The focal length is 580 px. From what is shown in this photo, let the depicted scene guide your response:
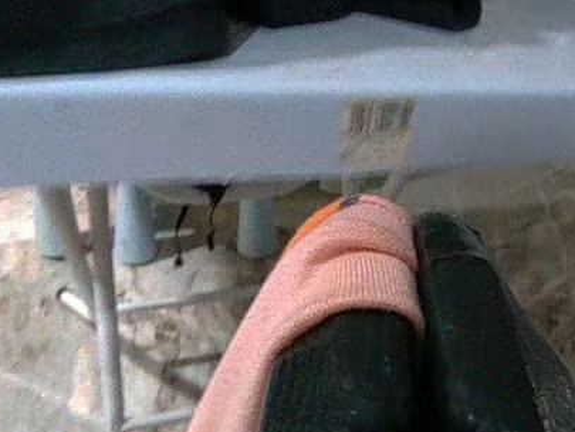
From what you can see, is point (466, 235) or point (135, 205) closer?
point (466, 235)

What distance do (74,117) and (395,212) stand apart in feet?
0.489

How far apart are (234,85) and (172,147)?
0.033 m

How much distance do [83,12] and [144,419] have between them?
2.246ft

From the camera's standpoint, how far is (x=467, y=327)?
63 mm

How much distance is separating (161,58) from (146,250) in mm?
1033

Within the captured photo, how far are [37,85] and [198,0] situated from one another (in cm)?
6.9

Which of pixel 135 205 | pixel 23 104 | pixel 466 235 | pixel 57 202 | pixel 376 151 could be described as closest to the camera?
pixel 466 235

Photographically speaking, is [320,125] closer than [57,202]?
Yes

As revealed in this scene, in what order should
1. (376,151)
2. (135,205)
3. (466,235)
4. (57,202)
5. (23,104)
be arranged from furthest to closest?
(135,205), (57,202), (376,151), (23,104), (466,235)

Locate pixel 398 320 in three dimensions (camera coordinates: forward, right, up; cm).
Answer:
(6.5, 1.3, -1.2)

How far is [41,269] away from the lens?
1.212 m

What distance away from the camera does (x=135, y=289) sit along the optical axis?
3.882ft

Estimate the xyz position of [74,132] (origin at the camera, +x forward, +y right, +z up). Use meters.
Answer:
(0.209, -0.074, 0.029)

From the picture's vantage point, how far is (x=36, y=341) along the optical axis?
3.497ft

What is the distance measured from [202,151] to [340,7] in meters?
0.122

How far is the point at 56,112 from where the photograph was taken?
0.204 meters

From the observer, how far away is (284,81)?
227mm

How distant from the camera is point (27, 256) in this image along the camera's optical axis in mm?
1242

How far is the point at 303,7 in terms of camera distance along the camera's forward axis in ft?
0.919

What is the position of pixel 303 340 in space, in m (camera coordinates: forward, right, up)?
(0.065, 0.002, -0.014)

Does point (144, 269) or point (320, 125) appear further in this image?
point (144, 269)

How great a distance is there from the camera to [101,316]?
2.397 ft
